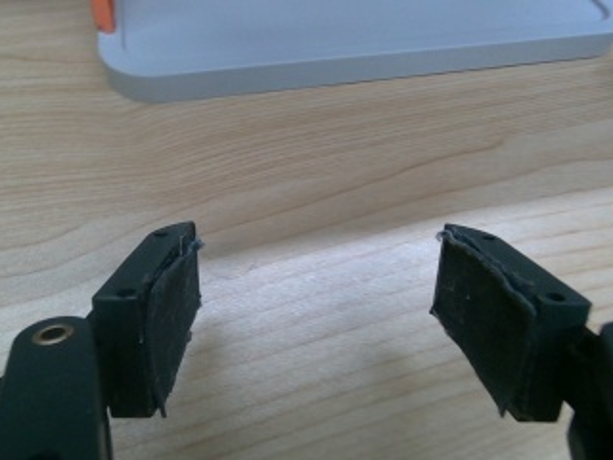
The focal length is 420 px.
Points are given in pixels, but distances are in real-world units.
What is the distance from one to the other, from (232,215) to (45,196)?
0.06m

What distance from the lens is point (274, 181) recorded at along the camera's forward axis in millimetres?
144

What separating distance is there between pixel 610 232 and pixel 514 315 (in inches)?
4.07

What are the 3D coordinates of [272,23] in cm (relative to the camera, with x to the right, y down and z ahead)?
(-1.5, -8.9, 17.8)

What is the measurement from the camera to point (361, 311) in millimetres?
122

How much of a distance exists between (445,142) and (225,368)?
0.12 m

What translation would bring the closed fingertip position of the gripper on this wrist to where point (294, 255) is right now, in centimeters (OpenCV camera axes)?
(-0.6, 0.2, 1.6)

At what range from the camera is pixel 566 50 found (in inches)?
7.71

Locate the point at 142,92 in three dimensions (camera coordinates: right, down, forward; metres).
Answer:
(-0.063, -0.052, 0.153)

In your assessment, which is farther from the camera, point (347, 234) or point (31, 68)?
point (31, 68)

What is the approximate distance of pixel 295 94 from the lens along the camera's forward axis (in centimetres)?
16.8

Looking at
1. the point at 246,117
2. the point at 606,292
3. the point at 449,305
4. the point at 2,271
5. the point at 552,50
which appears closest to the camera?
the point at 449,305

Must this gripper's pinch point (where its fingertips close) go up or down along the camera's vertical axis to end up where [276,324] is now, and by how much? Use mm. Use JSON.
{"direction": "down", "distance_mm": 20}

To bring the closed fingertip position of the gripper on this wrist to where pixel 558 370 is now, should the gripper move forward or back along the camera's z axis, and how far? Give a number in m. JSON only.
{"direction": "back", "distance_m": 0.044}

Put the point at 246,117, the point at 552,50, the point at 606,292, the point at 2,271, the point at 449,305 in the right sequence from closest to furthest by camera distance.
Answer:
1. the point at 449,305
2. the point at 2,271
3. the point at 606,292
4. the point at 246,117
5. the point at 552,50

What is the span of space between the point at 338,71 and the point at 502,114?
0.07 meters

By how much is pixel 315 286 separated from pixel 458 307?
4.7 cm

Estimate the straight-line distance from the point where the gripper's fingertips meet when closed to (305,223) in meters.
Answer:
0.03

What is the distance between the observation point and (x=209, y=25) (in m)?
0.17

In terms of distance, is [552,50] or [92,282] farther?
[552,50]

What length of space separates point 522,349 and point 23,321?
0.390 feet

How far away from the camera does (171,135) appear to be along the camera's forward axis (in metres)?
0.15

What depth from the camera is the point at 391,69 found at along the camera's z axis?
177mm

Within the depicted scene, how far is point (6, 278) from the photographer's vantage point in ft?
0.37

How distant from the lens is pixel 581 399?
0.07 meters

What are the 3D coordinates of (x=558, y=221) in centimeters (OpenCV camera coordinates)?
(8.6, -0.3, 14.9)
